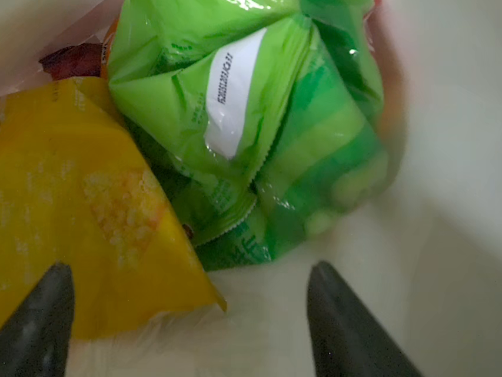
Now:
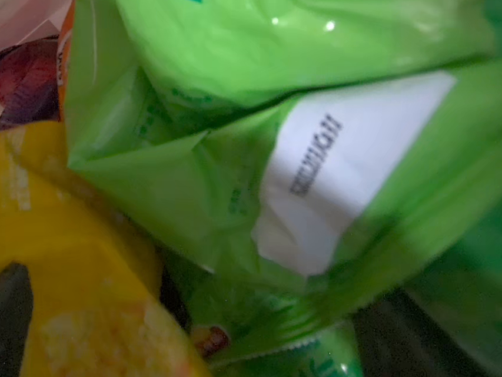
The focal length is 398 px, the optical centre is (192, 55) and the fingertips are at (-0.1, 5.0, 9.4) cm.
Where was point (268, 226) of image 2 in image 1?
[210, 127]
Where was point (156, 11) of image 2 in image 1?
out of view
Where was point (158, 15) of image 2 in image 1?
[168, 0]
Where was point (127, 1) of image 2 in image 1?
out of view
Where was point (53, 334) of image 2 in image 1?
[89, 183]
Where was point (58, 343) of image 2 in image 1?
[91, 189]
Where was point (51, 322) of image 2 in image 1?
[89, 175]
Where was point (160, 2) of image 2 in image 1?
out of view
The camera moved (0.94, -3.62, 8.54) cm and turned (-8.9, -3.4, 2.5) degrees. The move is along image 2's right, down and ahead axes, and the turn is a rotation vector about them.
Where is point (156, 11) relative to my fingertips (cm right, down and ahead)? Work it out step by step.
In image 1: out of view, so can't triangulate
Depth ~ 7.7 cm
Right of the camera = (x - centre x) * depth / focal length = (156 - 192) * 7.7 / 398 = -0.7 cm
Down from the camera = (y - centre y) * depth / focal length = (11 - 55) * 7.7 / 398 = -0.9 cm
Offset = (right, down, depth) - fingertips = (-0.7, -0.9, 7.7) - (-0.1, 5.0, 9.4) = (-0.6, -5.9, -1.7) cm
Would closing now pinch that exact spot? no
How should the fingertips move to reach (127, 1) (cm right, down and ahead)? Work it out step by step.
In image 1: out of view, so can't triangulate
Depth ~ 8.1 cm
Right of the camera = (x - centre x) * depth / focal length = (127 - 192) * 8.1 / 398 = -1.3 cm
Down from the camera = (y - centre y) * depth / focal length = (1 - 55) * 8.1 / 398 = -1.1 cm
Offset = (right, down, depth) - fingertips = (-1.3, -1.1, 8.1) - (-0.1, 5.0, 9.4) = (-1.2, -6.1, -1.3) cm
Would closing now pinch that exact spot? no
